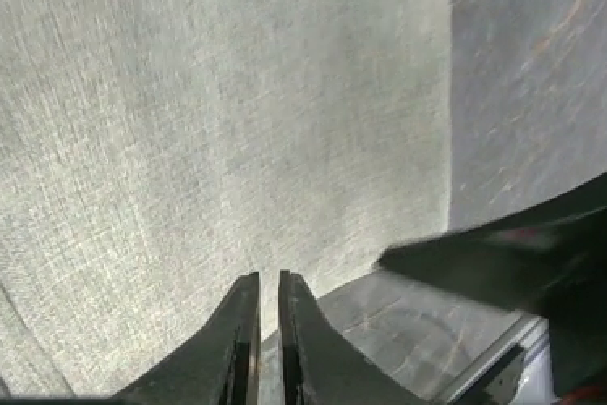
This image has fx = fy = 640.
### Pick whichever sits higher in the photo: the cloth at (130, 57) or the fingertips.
In the photo, the cloth at (130, 57) appears higher than the fingertips.

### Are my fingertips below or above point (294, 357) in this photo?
The fingertips appear above point (294, 357) in the photo.

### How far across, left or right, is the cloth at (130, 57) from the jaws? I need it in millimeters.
Should be 47 mm left.

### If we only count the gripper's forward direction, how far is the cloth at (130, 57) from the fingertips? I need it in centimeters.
9.4 cm more.

